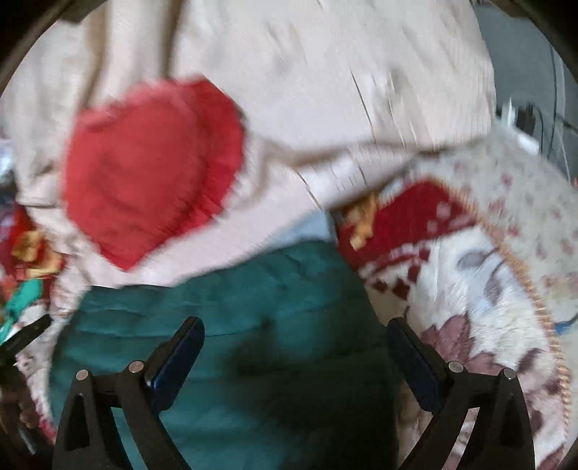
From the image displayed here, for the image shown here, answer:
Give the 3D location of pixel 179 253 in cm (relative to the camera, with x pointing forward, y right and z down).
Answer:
(33.8, -18.5, -0.3)

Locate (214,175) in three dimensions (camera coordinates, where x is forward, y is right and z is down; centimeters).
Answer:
(33.0, -12.4, -13.0)

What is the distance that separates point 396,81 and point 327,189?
23.1cm

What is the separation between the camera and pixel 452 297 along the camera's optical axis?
189 mm

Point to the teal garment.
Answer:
(271, 289)

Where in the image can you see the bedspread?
(506, 253)

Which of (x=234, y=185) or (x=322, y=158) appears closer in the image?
(x=322, y=158)

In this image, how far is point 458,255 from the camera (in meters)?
0.195

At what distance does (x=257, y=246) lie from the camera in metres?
0.301

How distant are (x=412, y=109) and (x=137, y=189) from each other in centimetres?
45.9

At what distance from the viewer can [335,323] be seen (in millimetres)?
176

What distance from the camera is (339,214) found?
13.70 inches

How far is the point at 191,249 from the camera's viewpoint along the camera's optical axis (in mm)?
336

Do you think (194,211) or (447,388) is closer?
(447,388)

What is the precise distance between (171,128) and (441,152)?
435mm

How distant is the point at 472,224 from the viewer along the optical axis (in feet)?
0.632

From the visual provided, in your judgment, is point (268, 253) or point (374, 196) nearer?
point (268, 253)

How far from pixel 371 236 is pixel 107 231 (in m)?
0.464

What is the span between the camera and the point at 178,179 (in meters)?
0.306
